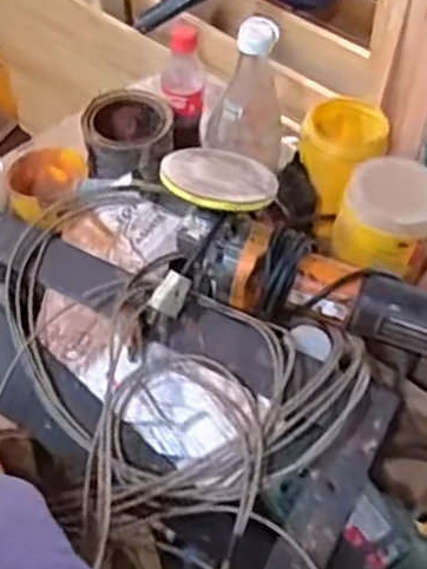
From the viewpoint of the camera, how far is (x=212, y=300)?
0.683 metres

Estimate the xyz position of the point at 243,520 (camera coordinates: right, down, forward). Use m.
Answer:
(0.019, 0.179, 0.571)

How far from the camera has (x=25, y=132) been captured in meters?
1.551

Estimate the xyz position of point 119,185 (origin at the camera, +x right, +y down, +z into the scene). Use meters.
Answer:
(-0.099, -0.104, 0.714)

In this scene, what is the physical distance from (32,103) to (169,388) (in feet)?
3.307

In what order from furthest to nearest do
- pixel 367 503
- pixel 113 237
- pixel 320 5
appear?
1. pixel 320 5
2. pixel 113 237
3. pixel 367 503

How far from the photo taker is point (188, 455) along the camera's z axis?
63.3 cm

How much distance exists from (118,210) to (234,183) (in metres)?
0.145

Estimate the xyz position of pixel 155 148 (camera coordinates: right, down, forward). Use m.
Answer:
(-0.063, -0.145, 0.726)

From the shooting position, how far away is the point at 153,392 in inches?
25.60

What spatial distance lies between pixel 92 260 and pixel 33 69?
2.651 feet

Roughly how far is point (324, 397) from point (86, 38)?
0.819 m

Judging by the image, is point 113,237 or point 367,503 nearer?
point 367,503

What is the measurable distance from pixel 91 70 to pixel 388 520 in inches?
35.79

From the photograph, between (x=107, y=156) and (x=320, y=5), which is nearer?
(x=107, y=156)

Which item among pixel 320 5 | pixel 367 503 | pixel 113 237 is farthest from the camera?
pixel 320 5

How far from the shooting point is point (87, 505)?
59.2 centimetres

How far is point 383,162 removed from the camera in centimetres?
71.9

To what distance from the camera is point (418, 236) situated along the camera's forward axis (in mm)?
693

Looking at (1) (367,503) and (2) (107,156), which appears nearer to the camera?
(1) (367,503)

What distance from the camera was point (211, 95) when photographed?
1.007m

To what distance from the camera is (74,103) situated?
51.35 inches

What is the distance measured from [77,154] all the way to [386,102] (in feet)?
1.216
